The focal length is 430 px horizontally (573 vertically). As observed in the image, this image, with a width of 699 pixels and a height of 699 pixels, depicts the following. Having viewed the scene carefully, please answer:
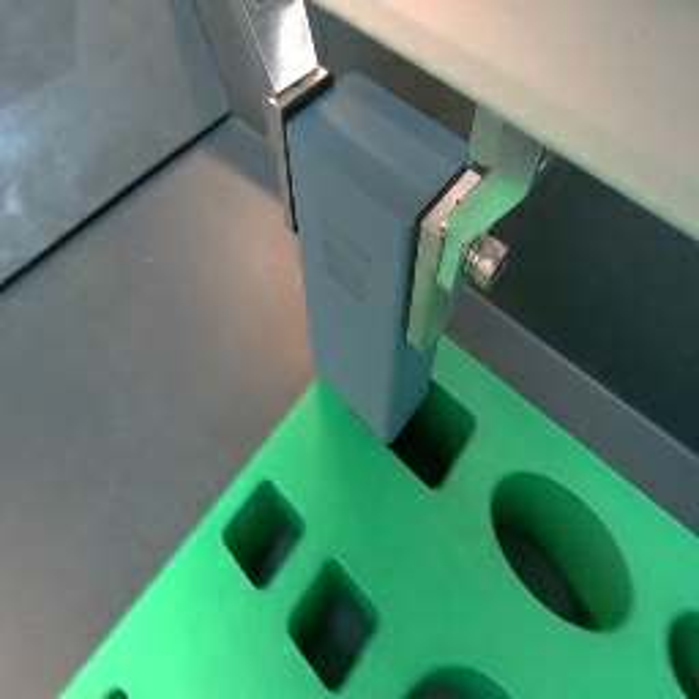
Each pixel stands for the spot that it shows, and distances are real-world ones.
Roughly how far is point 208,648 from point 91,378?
17.8cm

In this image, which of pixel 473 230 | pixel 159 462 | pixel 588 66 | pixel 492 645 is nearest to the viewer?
pixel 588 66

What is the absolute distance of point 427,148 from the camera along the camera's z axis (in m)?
0.12

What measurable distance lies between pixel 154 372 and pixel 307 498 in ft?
0.48

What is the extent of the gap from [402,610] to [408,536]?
21mm

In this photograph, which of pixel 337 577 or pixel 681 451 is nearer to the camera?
pixel 337 577

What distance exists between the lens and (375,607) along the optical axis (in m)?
0.16

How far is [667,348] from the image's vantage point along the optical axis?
8.66 inches

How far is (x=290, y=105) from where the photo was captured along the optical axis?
0.13m

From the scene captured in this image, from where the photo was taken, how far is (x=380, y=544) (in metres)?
0.17

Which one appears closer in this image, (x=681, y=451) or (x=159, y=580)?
(x=159, y=580)

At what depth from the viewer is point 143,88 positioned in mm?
366

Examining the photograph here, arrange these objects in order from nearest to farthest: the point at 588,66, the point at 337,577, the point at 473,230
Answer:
the point at 588,66, the point at 473,230, the point at 337,577

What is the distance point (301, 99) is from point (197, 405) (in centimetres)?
17.4

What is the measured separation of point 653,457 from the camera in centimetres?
23.1

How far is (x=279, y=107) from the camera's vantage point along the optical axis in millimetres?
127

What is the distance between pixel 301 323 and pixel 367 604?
15.0 centimetres

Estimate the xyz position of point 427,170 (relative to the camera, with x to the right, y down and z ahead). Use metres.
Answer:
(0.023, -0.037, 0.116)

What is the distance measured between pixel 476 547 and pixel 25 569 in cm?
22.8

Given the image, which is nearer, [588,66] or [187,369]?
[588,66]

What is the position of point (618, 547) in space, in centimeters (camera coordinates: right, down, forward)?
(10.8, 5.8, 16.5)

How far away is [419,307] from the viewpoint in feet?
0.42

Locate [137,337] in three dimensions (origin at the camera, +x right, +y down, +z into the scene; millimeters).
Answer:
(-139, -6, 289)
